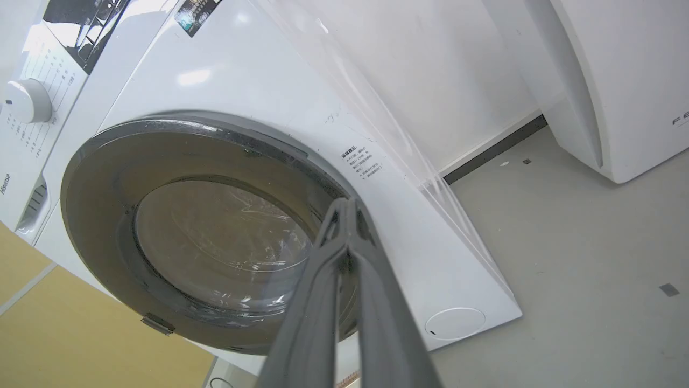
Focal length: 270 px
Input: From the camera, how far is the point at (451,264)?
Output: 16.5 inches
Input: State how much farther from the camera the point at (554,195) is than the point at (410,254).
Output: 8.8 inches
Input: How much distance separates the camera from the point at (280,193)?
Output: 12.8 inches
Input: Please tell me the depth of the point at (586,345) as seen from the camera.
Output: 16.3 inches
Input: What's the camera depth reading for the point at (135,15)?
Output: 10.2 inches
Input: What's the depth of the point at (446,215) in this frame?
Output: 15.6 inches
